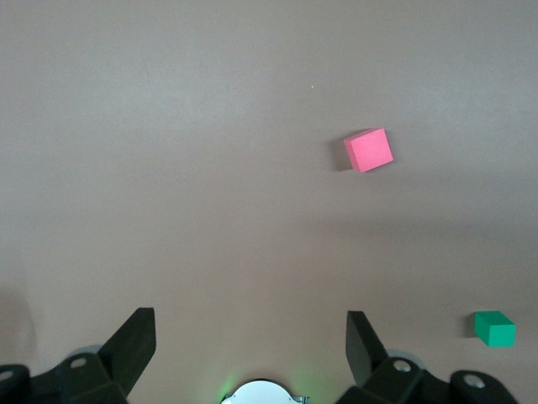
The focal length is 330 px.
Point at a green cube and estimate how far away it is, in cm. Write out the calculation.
Position in the image: (496, 330)
Edges: (495, 311), (495, 346)
Span in pixels = 346 - 311 = 35 px
True span ≈ 6.8 cm
Distance from the camera = focal length * true span / span in pixels = 330 * 6.8 / 35 = 64.1 cm
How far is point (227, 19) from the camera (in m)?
0.572
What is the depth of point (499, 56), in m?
0.573
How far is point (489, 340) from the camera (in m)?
0.642
